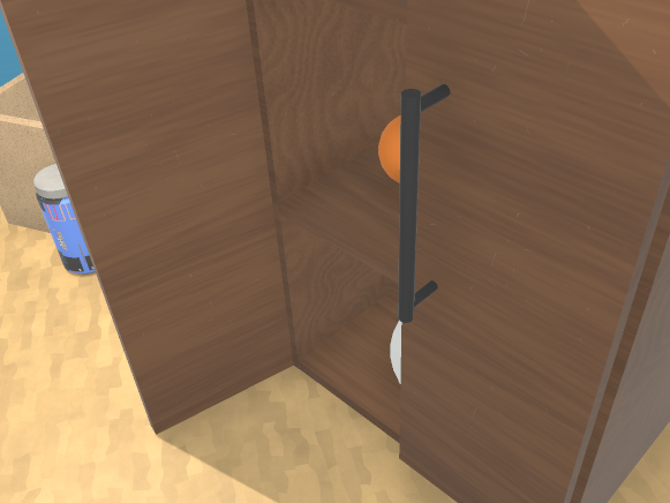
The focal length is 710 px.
estimated depth of pixel (324, 331) (millimetres): 776
pixel (278, 36) distance from viewpoint (millimetres): 553
closest between pixel (640, 113) and pixel (599, 336): pixel (640, 113)
distance camera to pixel (396, 434) (millimetres): 685
pixel (66, 408) range from camera (millimetres): 745
